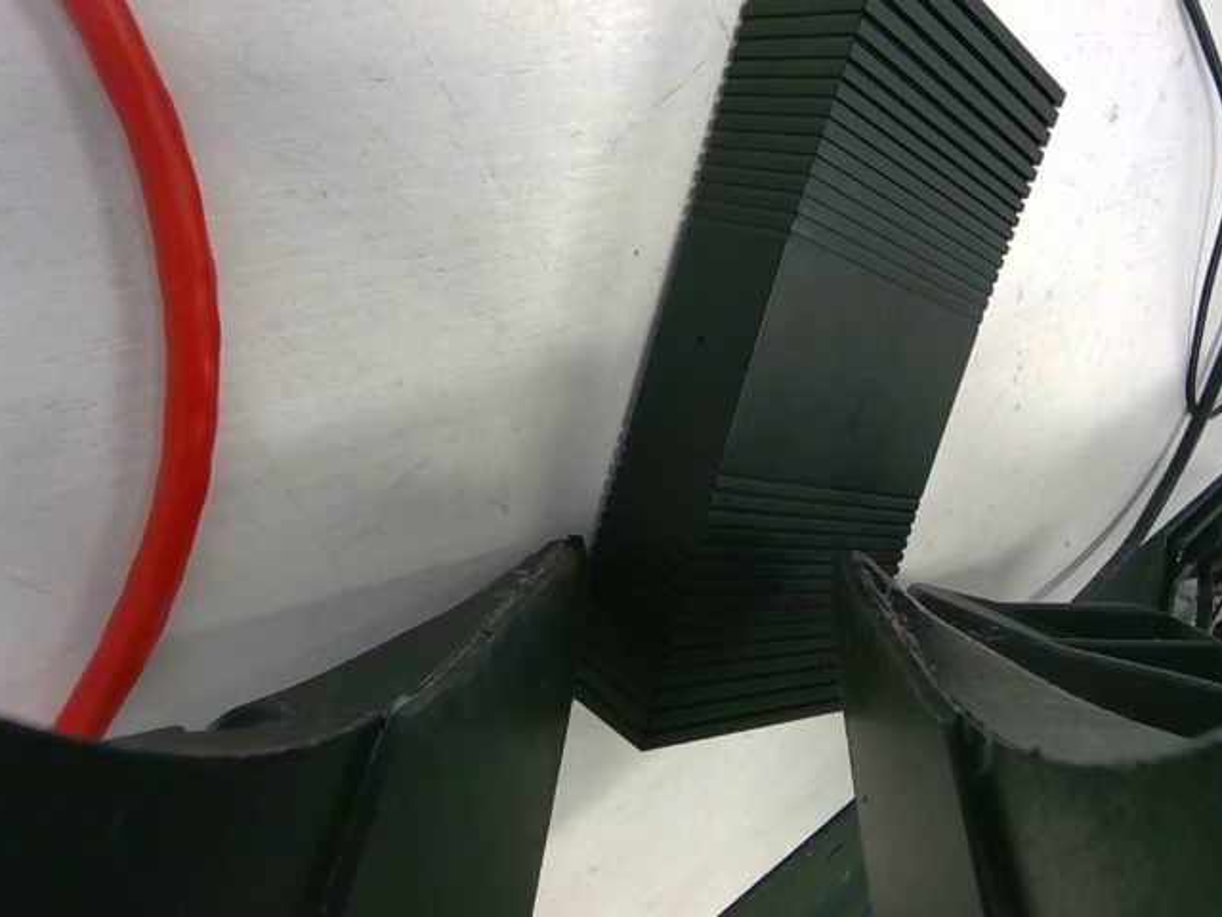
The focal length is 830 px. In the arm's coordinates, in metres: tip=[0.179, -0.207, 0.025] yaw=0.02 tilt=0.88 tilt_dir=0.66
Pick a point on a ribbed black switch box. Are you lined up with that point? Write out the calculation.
Ribbed black switch box: pixel (888, 104)
Spot straight below the gripper: (706, 562)
Gap right in the image ~ 0.034 m
Gap up in the image ~ 0.076 m
Image right, in the arm's axes = (cos(yaw), sin(yaw)) = (cos(0.02), sin(0.02)) = (1.000, 0.020)
Image up, in the arm's axes = (-sin(yaw), cos(yaw)) = (-0.020, 1.000)
Move = gap right * image right + gap up * image up = 0.034 * (1.000, 0.020) + 0.076 * (-0.020, 1.000) = (0.032, 0.077) m
Goal = tip + move = (0.179, -0.207) + (0.032, 0.077) = (0.211, -0.130) m
Distance to move = sqrt(0.032**2 + 0.077**2) = 0.083 m
Lined up (within 0.02 m)? 0.083 >= 0.02, so no
